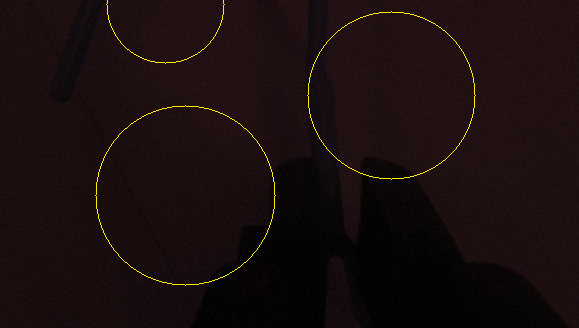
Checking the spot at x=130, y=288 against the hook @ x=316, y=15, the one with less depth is the hook @ x=316, y=15.
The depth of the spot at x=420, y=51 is 13.4 centimeters.
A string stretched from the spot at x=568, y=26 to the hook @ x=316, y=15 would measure 8.1 centimeters.
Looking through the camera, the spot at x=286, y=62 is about 13.3 centimeters away.
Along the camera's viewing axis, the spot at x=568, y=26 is 13.6 centimeters out.
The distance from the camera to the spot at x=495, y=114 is 13.2 centimeters.
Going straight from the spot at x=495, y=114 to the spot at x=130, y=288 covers 10.6 centimeters.
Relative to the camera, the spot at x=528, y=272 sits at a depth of 12.7 centimeters.
